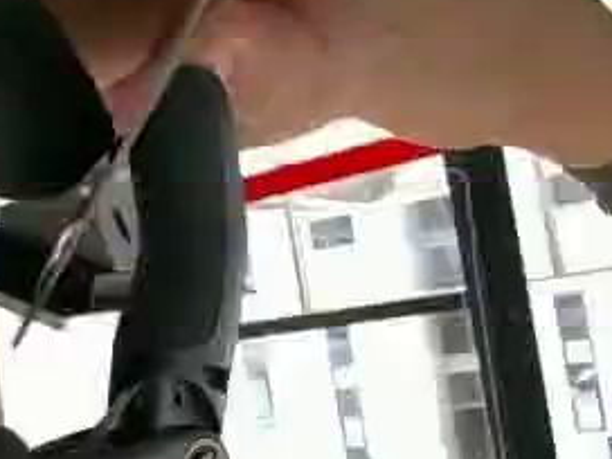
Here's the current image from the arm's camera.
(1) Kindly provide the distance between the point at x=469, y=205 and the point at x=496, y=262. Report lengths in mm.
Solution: About 177 mm
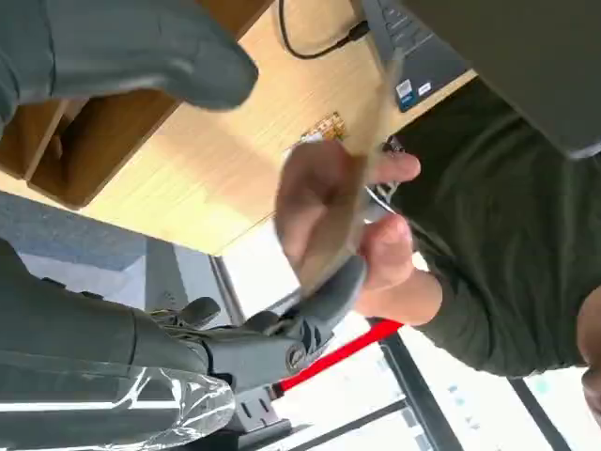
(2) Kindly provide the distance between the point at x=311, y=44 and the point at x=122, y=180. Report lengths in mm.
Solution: About 238 mm
